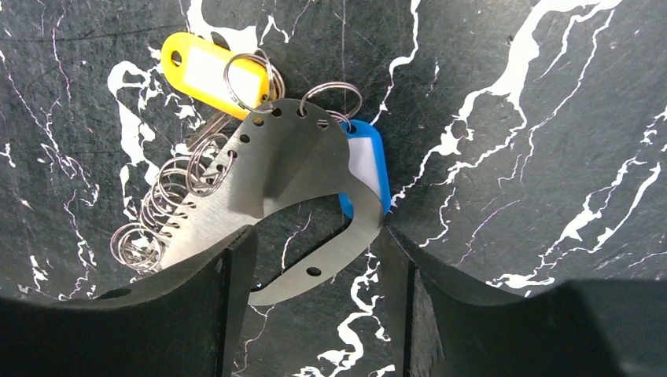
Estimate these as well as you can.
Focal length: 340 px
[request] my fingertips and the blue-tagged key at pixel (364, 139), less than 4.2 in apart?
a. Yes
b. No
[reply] a
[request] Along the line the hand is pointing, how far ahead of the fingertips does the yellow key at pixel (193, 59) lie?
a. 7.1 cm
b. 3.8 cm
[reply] b
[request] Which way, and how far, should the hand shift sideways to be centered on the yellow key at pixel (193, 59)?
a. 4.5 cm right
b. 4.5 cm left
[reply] b
